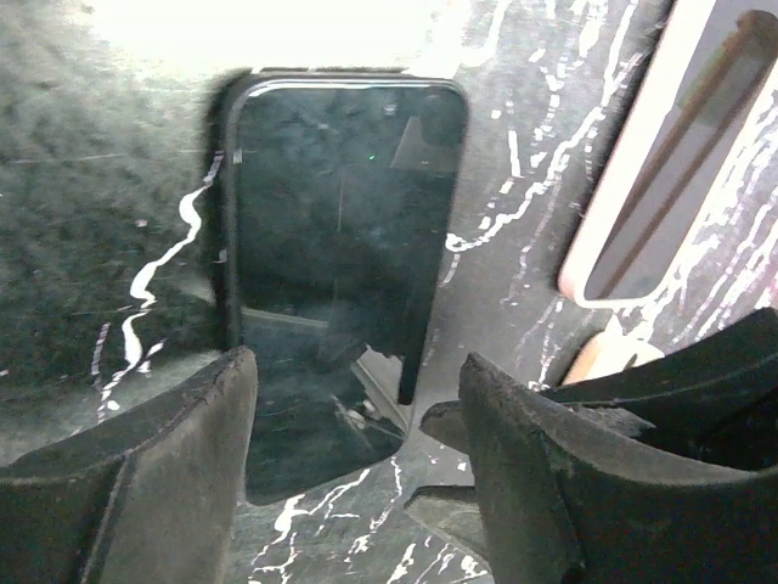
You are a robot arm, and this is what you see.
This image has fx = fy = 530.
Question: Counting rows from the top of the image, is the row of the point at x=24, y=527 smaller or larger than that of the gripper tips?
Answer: larger

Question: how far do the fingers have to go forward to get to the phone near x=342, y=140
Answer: about 1.4 inches

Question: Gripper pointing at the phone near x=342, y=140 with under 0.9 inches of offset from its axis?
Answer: no

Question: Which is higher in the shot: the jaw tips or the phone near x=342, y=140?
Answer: the phone near x=342, y=140

